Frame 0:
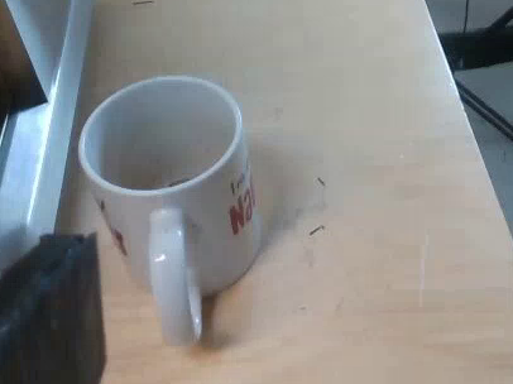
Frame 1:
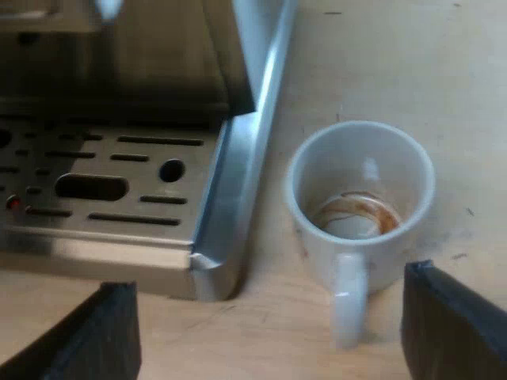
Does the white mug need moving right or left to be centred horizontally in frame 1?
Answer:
Left
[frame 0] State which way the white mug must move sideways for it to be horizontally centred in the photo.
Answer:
Right
